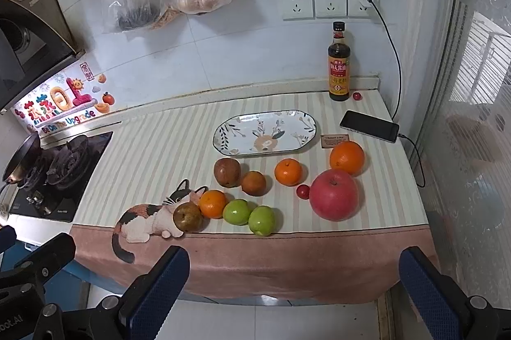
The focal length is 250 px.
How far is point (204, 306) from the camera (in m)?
1.13
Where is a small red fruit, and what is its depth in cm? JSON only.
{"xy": [303, 190], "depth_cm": 54.8}
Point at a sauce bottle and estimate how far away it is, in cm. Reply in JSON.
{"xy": [339, 50], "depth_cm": 61.9}
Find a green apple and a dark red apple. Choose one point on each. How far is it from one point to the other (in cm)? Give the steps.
Green apple: at (262, 218), depth ~ 47.7 cm
Dark red apple: at (332, 192), depth ~ 47.7 cm
Difference across the image ~ 14.3 cm
Depth difference = 47.7 - 47.7 = 0.0 cm
Straight-line distance = sqrt(difference across the image**2 + depth difference**2) = sqrt(14.3**2 + 0.0**2) = 14.3 cm
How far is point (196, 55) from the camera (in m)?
0.68
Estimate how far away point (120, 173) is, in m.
0.66
